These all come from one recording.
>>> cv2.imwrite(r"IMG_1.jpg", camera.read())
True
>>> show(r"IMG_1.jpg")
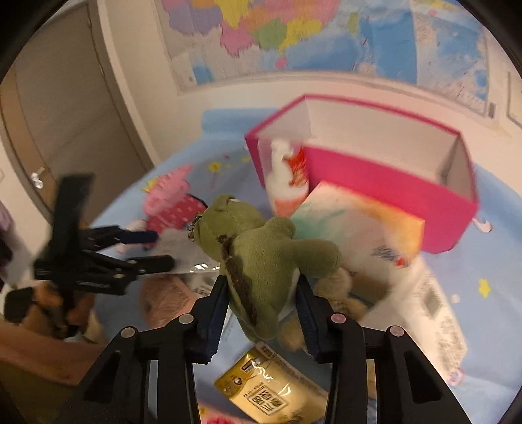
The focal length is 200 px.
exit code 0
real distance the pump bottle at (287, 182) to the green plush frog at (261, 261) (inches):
3
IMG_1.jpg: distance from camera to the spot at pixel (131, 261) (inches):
7
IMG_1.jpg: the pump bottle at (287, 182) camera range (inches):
7
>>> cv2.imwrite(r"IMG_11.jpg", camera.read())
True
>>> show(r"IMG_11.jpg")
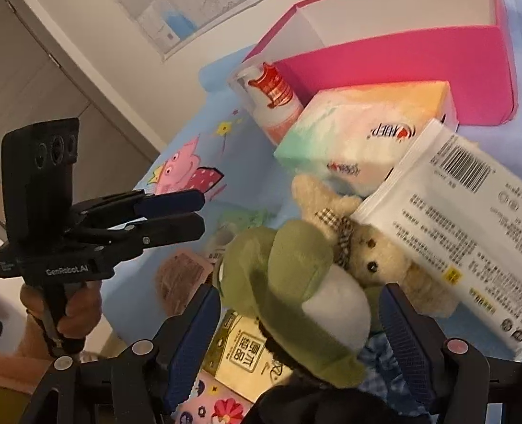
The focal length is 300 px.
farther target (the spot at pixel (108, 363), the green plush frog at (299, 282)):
green plush frog at (299, 282)
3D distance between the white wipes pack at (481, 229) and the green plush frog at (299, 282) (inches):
4
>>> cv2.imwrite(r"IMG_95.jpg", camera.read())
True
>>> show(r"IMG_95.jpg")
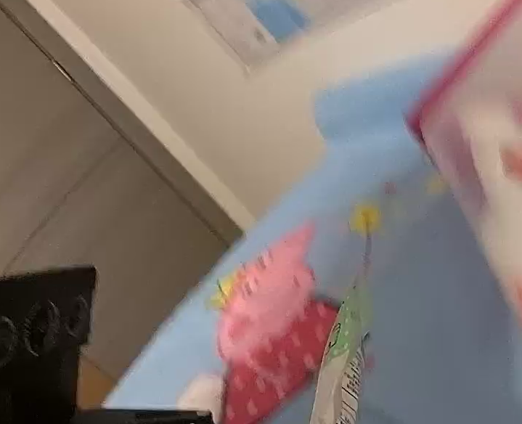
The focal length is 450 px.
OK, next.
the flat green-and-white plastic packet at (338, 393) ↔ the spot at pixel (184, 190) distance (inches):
56
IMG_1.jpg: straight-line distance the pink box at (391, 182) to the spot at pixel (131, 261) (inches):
10
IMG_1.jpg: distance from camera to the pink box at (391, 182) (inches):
6
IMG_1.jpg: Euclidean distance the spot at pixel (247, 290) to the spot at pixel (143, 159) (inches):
59
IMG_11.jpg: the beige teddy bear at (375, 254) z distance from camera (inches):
6
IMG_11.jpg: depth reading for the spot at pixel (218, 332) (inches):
8
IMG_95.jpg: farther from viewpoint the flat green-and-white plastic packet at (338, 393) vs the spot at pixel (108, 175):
spot at pixel (108, 175)
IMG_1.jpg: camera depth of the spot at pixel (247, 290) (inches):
4
